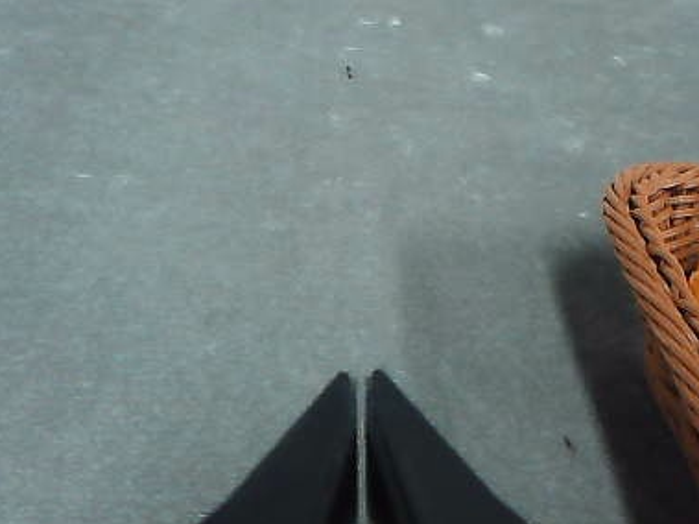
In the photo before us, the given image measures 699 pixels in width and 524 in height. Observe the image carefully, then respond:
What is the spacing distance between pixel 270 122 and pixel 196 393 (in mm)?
184

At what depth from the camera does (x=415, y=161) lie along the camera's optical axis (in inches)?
16.13

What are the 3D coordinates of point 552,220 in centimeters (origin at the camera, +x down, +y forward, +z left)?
(-1.9, 38.1, -9.3)

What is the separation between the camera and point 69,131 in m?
0.397

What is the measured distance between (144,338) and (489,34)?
34.5 cm

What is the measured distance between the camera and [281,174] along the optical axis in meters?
0.388

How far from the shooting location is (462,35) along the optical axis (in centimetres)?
53.6

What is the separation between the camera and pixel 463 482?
9.5cm

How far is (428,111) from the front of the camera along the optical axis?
0.452 metres

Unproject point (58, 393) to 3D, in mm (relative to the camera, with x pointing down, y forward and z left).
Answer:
(42, 275, 93)

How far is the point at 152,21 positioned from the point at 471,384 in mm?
326

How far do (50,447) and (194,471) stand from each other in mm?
44

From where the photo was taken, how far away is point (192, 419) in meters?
0.272

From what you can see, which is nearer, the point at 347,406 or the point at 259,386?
the point at 347,406

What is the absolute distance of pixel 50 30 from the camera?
1.579 feet

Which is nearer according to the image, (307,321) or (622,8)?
(307,321)

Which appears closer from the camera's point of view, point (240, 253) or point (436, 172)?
point (240, 253)

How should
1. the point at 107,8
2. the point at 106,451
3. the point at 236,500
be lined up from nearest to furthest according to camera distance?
the point at 236,500
the point at 106,451
the point at 107,8

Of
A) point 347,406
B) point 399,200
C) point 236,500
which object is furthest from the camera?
point 399,200

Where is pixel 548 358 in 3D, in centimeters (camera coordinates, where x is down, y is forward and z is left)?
(3.5, 30.9, -7.3)

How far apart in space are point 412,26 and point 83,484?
1.256 ft

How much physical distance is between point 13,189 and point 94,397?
0.126 metres

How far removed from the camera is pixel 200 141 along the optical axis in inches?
15.88
